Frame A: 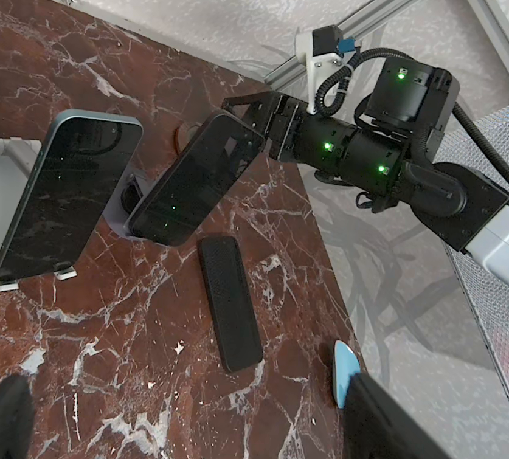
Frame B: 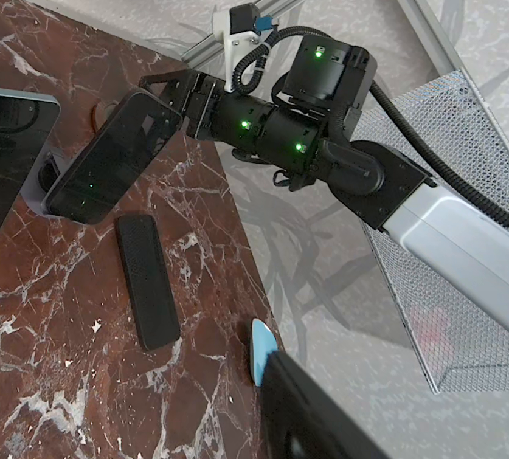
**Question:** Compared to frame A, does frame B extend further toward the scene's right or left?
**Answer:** Right

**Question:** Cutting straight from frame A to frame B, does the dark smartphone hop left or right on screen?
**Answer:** Left

